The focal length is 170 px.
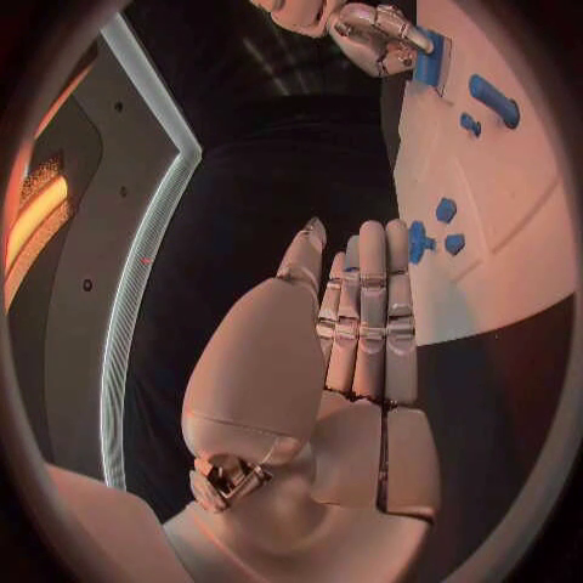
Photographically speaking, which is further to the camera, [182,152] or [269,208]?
[182,152]

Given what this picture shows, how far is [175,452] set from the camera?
75.1cm

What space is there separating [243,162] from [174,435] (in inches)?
67.24

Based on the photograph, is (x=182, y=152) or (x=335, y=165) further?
(x=182, y=152)

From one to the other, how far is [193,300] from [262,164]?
0.890 m

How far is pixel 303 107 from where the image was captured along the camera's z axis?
968 millimetres

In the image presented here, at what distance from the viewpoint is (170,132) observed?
1184 mm

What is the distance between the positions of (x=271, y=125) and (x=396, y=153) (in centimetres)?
131.4

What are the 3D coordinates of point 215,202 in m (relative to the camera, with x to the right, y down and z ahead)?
(-0.596, -0.555, 1.133)

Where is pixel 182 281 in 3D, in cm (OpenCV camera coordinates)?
(-79.8, -5.9, 104.8)

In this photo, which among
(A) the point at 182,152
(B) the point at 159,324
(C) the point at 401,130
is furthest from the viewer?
(A) the point at 182,152

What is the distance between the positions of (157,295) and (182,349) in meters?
0.597

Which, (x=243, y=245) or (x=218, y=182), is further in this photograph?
(x=218, y=182)

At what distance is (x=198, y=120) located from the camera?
1236 millimetres

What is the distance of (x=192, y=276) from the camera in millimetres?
1017

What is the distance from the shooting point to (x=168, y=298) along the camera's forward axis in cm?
107.8

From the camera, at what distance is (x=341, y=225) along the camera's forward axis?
0.720 metres

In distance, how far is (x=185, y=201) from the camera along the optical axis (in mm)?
1372

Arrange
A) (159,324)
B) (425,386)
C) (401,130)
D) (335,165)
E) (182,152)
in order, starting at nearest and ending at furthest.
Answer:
1. (425,386)
2. (401,130)
3. (335,165)
4. (159,324)
5. (182,152)

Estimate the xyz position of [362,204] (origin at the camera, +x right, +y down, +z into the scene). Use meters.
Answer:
(0.337, -0.332, 0.707)

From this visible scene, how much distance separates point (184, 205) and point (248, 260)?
112.0 centimetres

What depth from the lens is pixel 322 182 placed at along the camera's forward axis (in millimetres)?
817

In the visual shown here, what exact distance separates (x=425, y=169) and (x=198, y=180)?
183.6 centimetres
